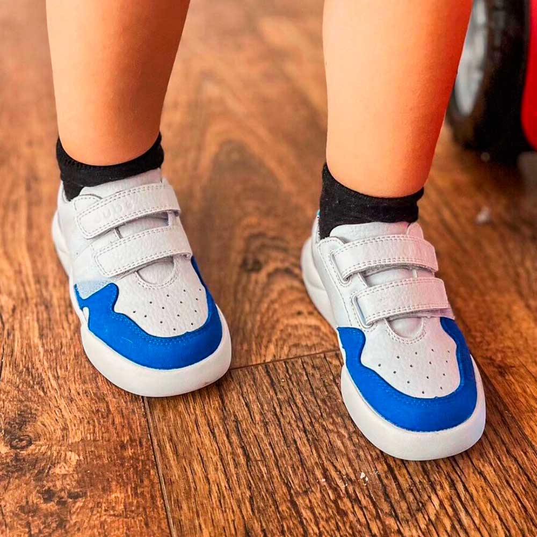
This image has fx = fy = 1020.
Estimate the camera's range to the black ankle sock @ [104, 173]. Round it. Don't use digits. fifty-eight centimetres
Could you estimate how far the shoe tongue @ [388, 273] is from the camera? Round it. Don't use digits. fifty-six centimetres
Please compute the straight-line distance between the surface at [45, 237] and the surface at [395, 149]. Round it. Don't use digits. twenty-six centimetres
Is the camera more than 82 centimetres away from the blue and white sneaker @ [396, 340]? no
Tell me whether the surface at [495, 328] is closer to the camera than the surface at [395, 149]. no
ok so the white rubber sole @ [373, 419] and the surface at [45, 237], which one is further away from the camera in this shot the surface at [45, 237]
Need depth of the surface at [480, 269] from the camera. Round it. Don't use digits. sixty-six centimetres
